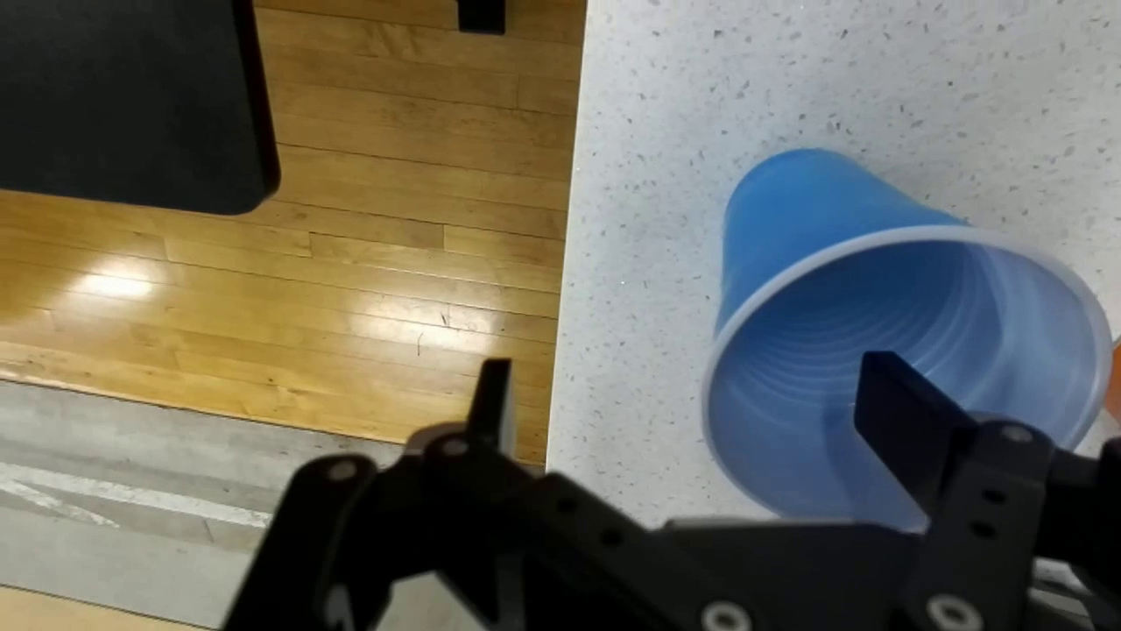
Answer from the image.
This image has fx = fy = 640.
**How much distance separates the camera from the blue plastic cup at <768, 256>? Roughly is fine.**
160 mm

